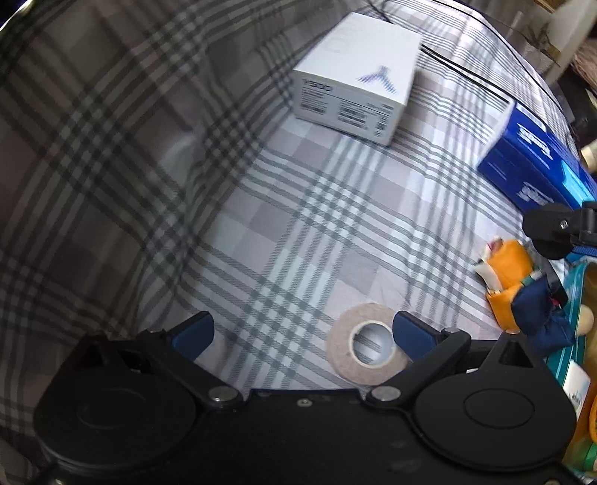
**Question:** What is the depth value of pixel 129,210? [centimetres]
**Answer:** about 14.6 centimeters

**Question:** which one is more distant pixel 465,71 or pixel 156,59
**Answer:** pixel 465,71

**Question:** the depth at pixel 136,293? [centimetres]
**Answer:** about 15.1 centimeters

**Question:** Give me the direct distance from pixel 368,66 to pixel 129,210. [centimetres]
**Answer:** about 21.5 centimeters

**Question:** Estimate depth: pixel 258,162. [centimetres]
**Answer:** about 21.5 centimeters

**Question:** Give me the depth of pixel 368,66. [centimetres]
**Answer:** about 19.8 centimeters

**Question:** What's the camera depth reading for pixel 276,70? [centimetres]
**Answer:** about 21.6 centimeters

